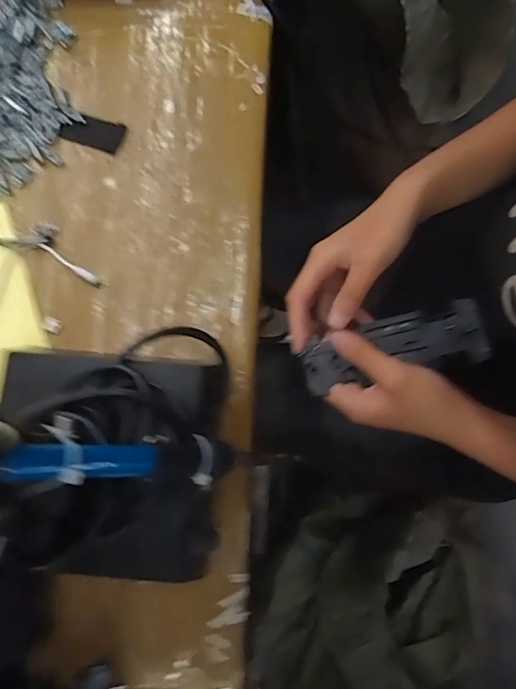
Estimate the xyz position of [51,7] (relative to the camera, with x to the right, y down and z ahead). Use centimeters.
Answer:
(-17.4, -28.3, 37.3)

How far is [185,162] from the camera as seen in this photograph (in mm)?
350

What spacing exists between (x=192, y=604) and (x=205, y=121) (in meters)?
0.352

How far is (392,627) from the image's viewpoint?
0.826 m

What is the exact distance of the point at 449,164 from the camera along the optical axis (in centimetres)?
34.4

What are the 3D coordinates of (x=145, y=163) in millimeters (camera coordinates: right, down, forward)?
(-89, -142, 348)

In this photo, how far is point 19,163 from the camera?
35.0 cm

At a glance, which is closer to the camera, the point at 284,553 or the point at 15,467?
the point at 15,467

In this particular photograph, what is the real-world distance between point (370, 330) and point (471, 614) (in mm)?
775

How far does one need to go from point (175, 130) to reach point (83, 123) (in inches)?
2.87

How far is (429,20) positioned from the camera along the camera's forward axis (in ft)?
1.756

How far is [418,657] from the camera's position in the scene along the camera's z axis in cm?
80.9

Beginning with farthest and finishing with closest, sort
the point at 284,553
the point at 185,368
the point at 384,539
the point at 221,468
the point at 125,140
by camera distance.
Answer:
the point at 284,553 > the point at 384,539 > the point at 125,140 > the point at 185,368 > the point at 221,468

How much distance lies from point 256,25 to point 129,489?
1.230 feet

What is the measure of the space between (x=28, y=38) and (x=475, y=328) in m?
0.420

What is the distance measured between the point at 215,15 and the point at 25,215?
0.748 feet

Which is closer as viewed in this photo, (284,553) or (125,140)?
(125,140)

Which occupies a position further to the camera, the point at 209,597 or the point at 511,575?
the point at 511,575

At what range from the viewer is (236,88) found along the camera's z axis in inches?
14.23

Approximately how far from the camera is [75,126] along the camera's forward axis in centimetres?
35.3

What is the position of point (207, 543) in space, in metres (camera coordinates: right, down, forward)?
(-0.031, 0.120, 0.267)

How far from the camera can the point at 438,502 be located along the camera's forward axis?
765 millimetres

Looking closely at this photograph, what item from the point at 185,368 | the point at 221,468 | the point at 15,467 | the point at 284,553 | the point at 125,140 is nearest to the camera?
the point at 15,467
